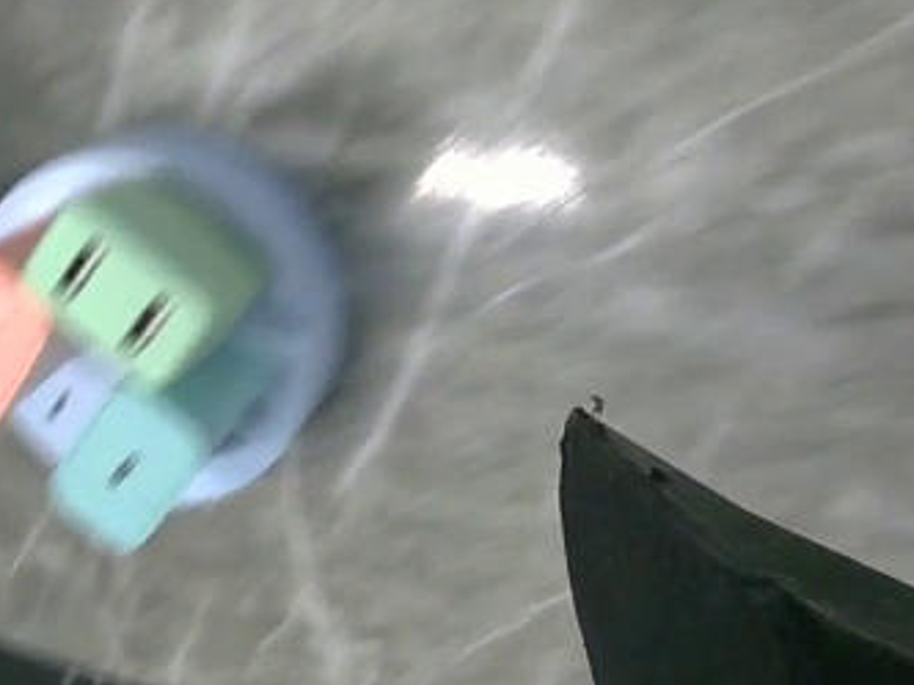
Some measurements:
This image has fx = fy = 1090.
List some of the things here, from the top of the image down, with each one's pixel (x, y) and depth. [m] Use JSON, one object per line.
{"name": "green block", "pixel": [141, 273], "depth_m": 0.221}
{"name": "blue block", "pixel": [130, 466], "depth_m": 0.250}

